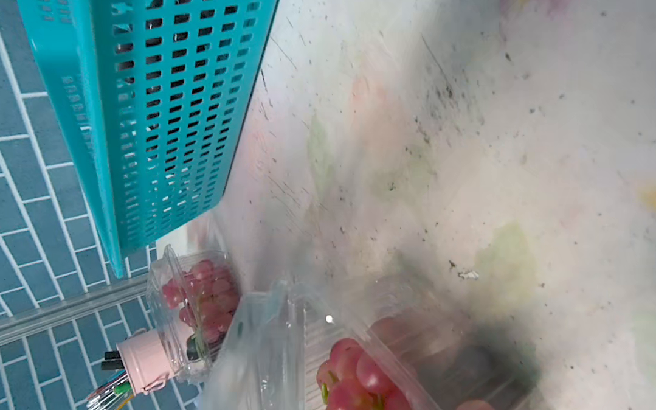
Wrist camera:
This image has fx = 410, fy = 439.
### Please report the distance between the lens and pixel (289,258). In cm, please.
34.3cm.

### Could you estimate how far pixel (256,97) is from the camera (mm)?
322mm.

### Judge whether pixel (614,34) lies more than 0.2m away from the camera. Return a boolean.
False

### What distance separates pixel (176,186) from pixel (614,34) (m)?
0.318m.

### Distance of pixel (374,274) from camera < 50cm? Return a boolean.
True

